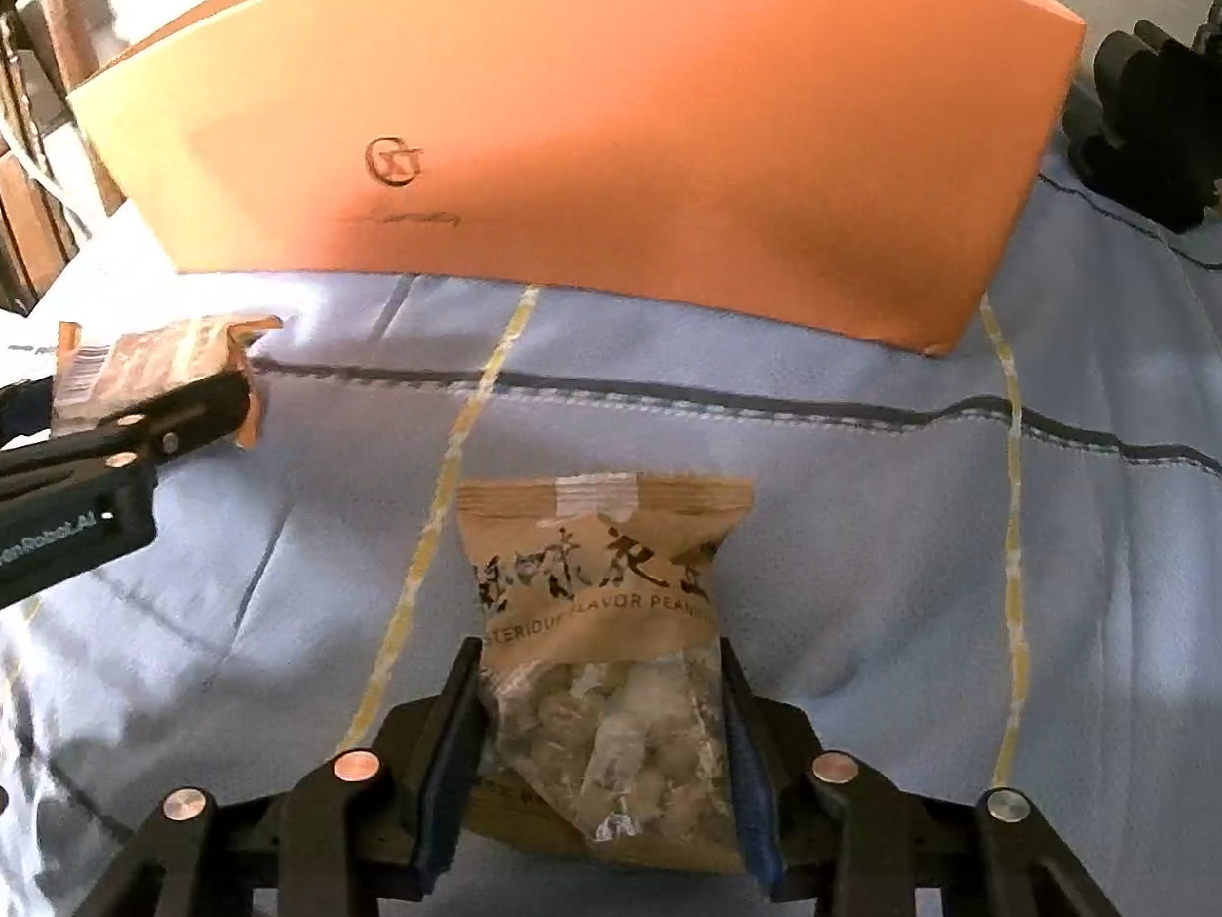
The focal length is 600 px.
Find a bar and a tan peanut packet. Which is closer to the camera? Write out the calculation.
Bar: at (145, 359), depth ≈ 15.3 cm
Tan peanut packet: at (605, 579), depth ≈ 10.6 cm
Comparison: 10.6 < 15.3
Answer: tan peanut packet
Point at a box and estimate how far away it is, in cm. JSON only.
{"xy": [597, 131], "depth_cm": 13.8}
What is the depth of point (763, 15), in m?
0.098
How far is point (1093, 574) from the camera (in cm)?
12.6
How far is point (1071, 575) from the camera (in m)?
0.127
